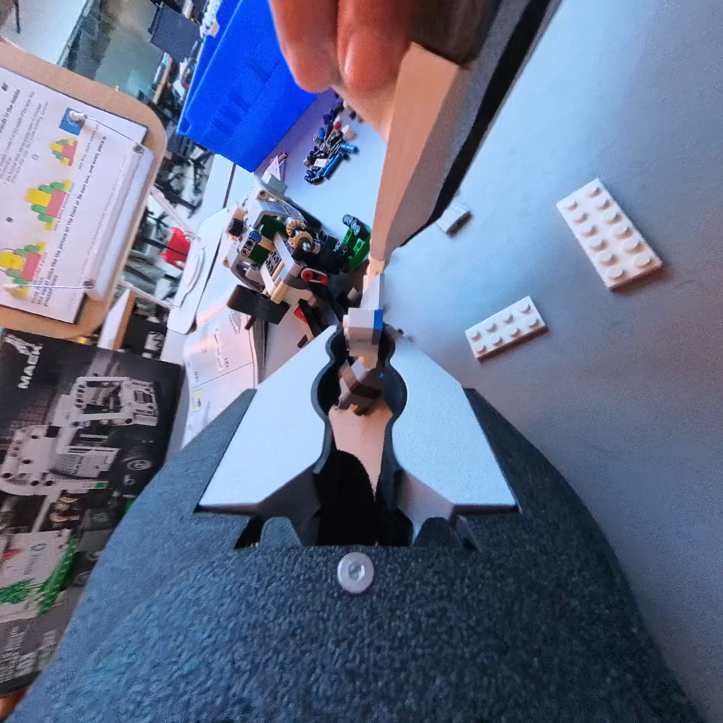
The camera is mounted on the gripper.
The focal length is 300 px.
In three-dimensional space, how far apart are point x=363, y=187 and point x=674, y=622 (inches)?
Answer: Roughly 11.3 in
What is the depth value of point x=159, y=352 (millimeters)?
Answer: Roughly 2715 mm
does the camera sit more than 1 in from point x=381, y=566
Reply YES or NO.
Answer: YES
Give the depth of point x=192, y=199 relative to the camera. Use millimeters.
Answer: Roughly 4440 mm
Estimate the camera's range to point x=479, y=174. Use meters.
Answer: Roughly 0.174 m
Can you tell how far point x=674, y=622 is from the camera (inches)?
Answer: Roughly 3.4 in
